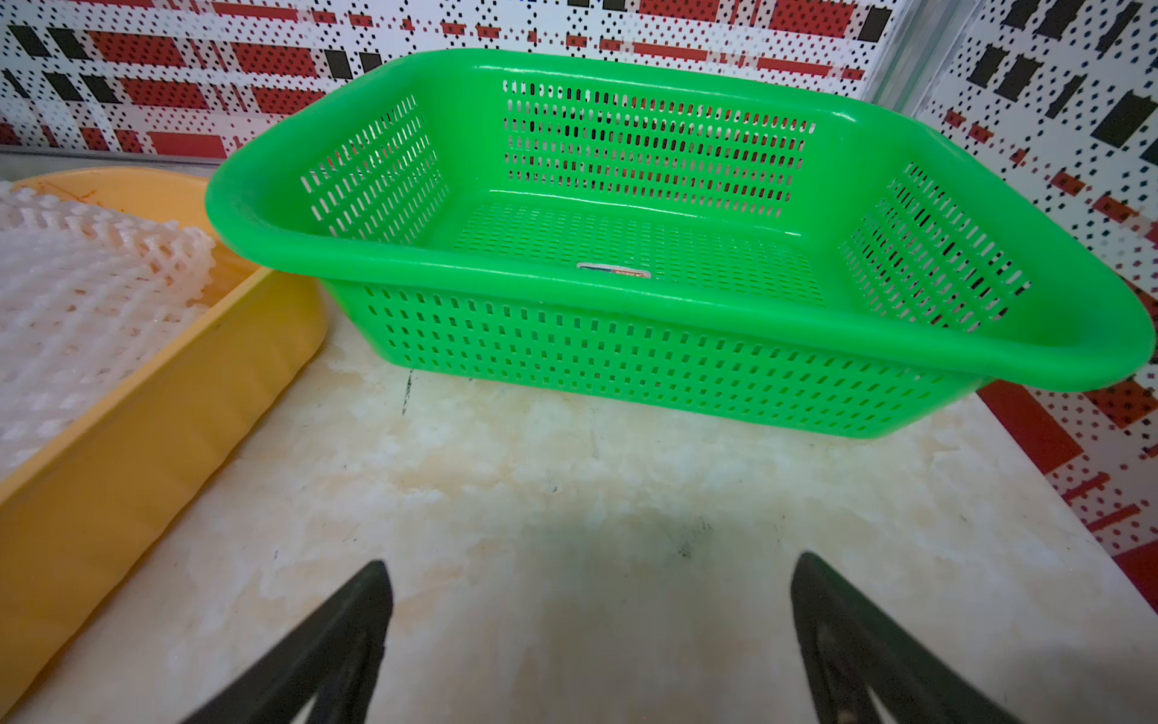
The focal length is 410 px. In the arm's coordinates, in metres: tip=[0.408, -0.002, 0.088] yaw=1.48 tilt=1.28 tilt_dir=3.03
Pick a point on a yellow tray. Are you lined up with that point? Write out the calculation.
Yellow tray: pixel (227, 360)
Going straight down, the gripper lands at: (566, 669)
Offset right in the image ≈ -0.145 m
Offset up in the image ≈ 0.083 m
Image right, in the arm's axes = (cos(yaw), sin(yaw)) = (cos(1.48), sin(1.48)) = (0.091, 0.996)
Image up, in the arm's axes = (-sin(yaw), cos(yaw)) = (-0.996, 0.091)
Move = offset right * image right + offset up * image up = -0.145 * (0.091, 0.996) + 0.083 * (-0.996, 0.091) = (-0.096, -0.137) m
Goal = tip + move = (0.408, -0.002) + (-0.096, -0.137) = (0.312, -0.139) m
Distance to move = sqrt((-0.096)^2 + (-0.137)^2) = 0.167 m
Lined up (within 0.02 m)? 0.167 >= 0.02, so no
